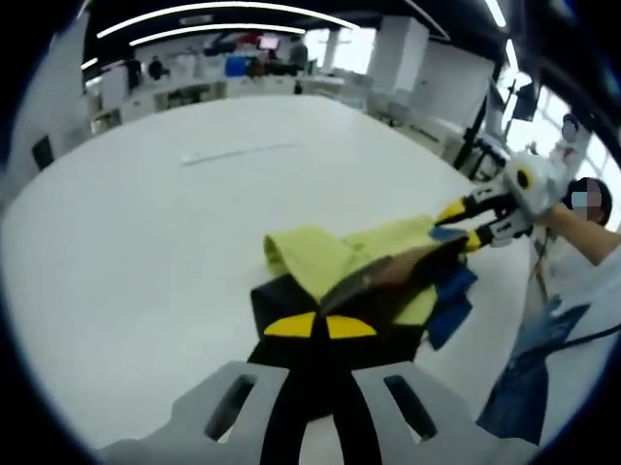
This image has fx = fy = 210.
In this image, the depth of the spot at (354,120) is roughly 70 cm.
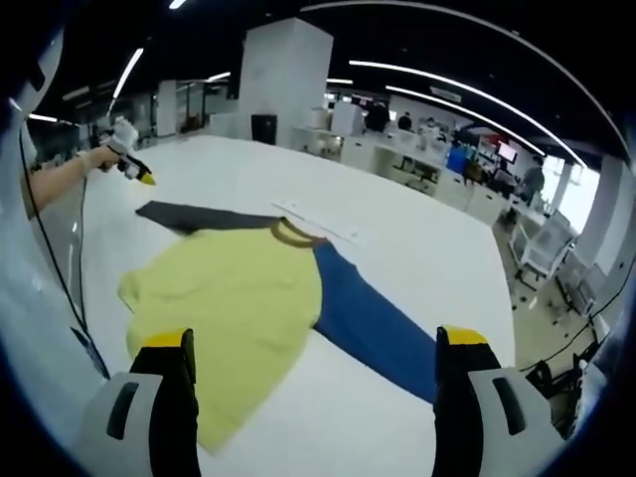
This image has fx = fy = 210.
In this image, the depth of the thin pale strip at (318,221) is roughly 55 cm.
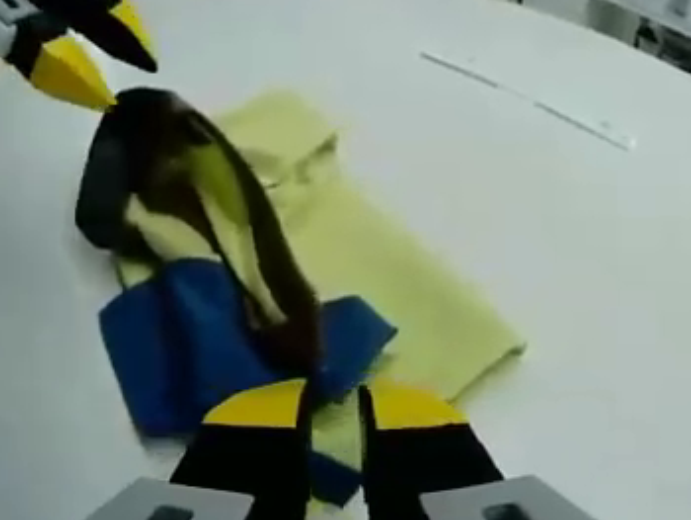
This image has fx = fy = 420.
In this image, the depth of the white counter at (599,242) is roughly 25 cm.
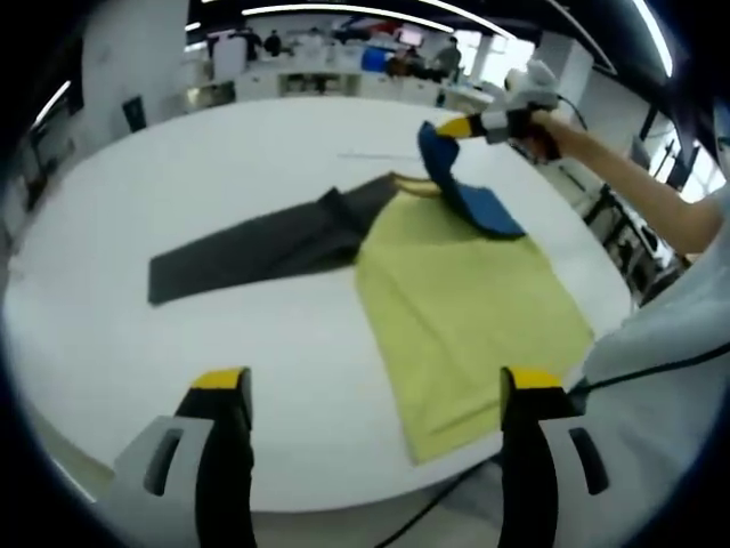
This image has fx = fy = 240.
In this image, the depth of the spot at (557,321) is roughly 30 cm.
